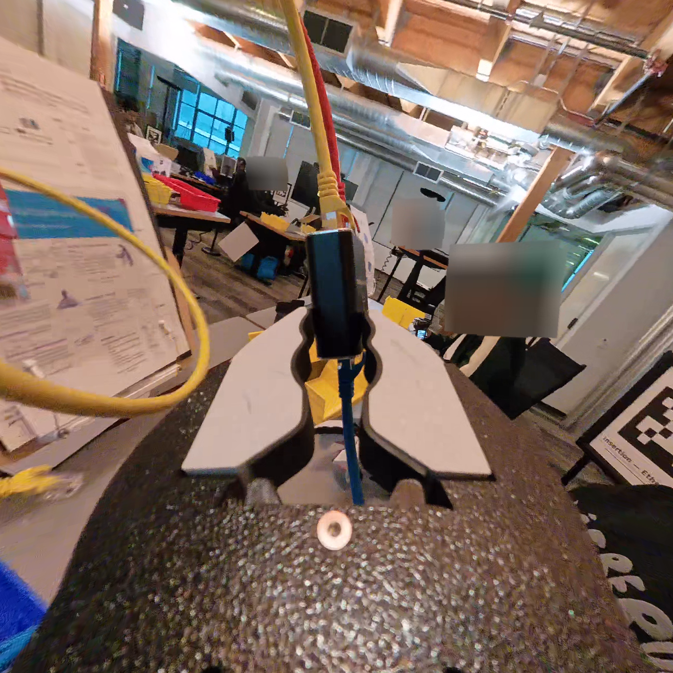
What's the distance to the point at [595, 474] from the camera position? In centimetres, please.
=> 270.4
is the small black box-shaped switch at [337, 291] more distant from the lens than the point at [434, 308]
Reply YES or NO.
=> NO.
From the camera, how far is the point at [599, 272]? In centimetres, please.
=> 377.1
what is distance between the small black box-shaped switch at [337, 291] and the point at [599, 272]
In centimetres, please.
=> 513.2
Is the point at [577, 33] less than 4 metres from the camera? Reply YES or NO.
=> YES.
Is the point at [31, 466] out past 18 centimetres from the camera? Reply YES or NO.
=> YES.
